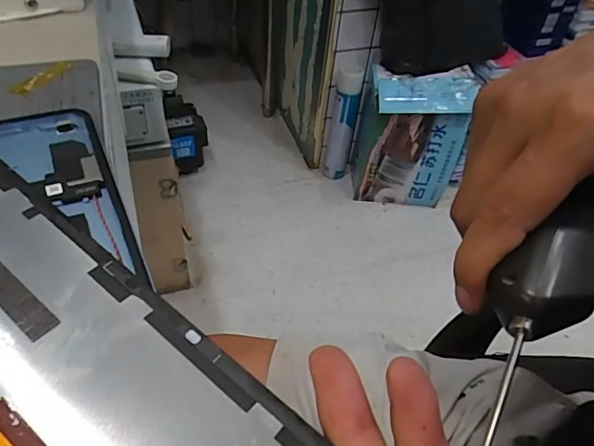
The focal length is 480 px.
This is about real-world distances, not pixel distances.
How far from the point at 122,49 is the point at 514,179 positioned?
0.776m

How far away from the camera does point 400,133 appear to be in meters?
1.250

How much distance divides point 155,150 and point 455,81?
0.755 m

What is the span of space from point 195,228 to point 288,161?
0.423 metres

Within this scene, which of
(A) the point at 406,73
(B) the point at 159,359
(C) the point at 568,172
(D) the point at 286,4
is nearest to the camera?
(B) the point at 159,359

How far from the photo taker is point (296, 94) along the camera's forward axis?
5.122 ft

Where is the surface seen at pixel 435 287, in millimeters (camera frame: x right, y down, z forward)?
(351, 163, 1236)

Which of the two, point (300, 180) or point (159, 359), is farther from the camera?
point (300, 180)

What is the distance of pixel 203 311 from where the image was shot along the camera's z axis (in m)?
1.101

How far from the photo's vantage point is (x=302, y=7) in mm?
1415

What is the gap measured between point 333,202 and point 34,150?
1243 millimetres

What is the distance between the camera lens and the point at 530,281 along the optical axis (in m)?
0.173

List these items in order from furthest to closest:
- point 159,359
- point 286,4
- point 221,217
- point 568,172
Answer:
1. point 286,4
2. point 221,217
3. point 568,172
4. point 159,359

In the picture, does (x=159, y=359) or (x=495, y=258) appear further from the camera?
(x=495, y=258)

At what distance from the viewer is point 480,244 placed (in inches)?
7.21

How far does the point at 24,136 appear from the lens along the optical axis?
223 millimetres

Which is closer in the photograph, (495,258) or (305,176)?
(495,258)

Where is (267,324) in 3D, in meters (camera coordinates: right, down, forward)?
(-0.069, 0.236, 1.109)

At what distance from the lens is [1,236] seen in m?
0.169

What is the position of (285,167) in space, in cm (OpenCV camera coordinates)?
(-3.7, -17.8, 153.9)

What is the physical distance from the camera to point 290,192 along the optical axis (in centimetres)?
146.3

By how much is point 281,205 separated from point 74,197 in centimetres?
124.1

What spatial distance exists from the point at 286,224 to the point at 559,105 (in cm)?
119.9
